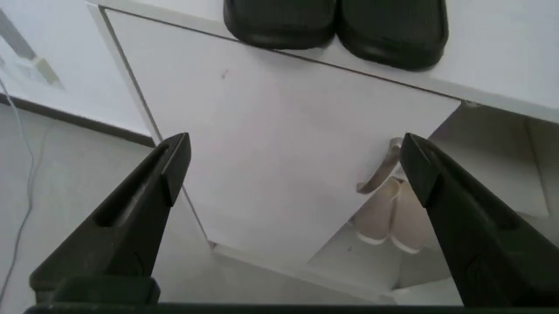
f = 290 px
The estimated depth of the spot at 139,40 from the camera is 21.7cm.
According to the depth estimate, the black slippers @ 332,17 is 18.3cm from the camera.
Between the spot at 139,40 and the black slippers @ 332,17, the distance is 14.5cm.
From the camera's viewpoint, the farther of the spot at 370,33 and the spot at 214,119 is the spot at 214,119.
